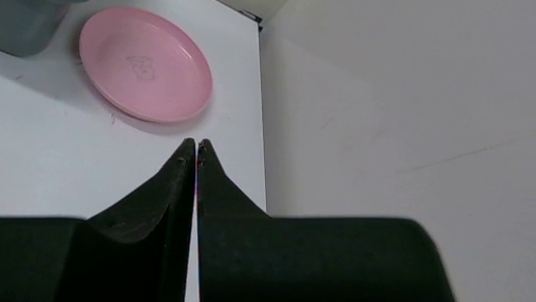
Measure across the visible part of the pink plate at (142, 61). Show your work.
True span ≈ 20.1 cm
Opposite edges: (84, 27), (207, 104)
Apparent span = √((207 - 84)² + (104 - 27)²) = 145 px
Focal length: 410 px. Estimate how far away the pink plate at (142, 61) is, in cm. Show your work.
Depth = focal length × true span / apparent span = 410 × 20.1 / 145 = 56.8 cm
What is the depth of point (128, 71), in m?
0.564
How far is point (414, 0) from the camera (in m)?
0.493
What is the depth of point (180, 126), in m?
0.558
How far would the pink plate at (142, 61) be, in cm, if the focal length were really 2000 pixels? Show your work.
Depth = focal length × true span / apparent span = 2000 × 20.1 / 145 = 277.2 cm
